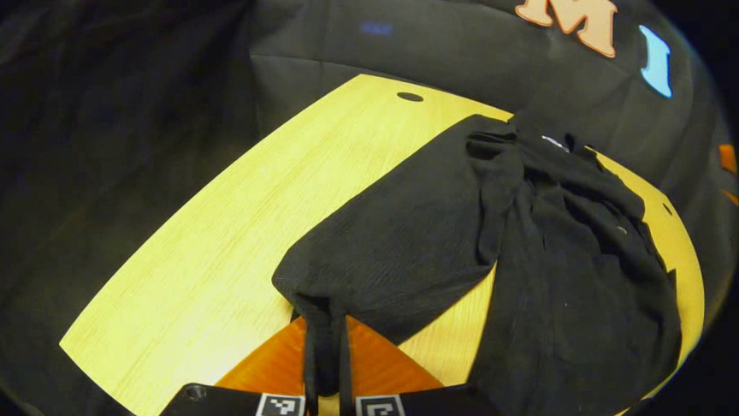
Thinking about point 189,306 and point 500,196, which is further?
point 500,196

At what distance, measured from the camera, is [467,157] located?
0.28 meters

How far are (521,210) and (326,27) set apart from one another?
767 millimetres

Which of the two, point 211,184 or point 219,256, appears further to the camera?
point 211,184

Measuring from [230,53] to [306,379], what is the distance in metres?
0.82

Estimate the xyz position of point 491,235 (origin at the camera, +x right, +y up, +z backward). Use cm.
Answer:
(9.6, -2.4, -19.7)

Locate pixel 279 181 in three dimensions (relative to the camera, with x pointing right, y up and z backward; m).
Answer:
(-0.076, 0.026, -0.220)

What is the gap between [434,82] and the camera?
2.239 feet

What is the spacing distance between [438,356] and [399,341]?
26mm

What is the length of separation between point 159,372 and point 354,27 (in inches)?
34.39

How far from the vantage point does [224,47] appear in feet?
1.72

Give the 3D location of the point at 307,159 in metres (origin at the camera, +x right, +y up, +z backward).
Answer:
(-0.059, 0.053, -0.252)

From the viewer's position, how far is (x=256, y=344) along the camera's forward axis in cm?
11.4

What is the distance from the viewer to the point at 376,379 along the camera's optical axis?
8.0cm

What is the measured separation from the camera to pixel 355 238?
178 millimetres

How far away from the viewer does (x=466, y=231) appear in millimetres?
199

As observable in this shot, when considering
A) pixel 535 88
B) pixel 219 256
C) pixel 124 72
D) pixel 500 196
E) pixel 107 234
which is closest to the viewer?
pixel 219 256

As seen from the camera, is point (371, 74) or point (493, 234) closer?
point (493, 234)

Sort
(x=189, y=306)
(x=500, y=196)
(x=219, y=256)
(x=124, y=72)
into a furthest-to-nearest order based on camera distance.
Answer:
1. (x=124, y=72)
2. (x=500, y=196)
3. (x=219, y=256)
4. (x=189, y=306)

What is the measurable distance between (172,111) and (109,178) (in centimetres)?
22.6

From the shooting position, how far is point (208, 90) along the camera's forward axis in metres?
0.54

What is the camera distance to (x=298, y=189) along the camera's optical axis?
0.706 ft

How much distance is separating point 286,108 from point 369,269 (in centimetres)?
81.1
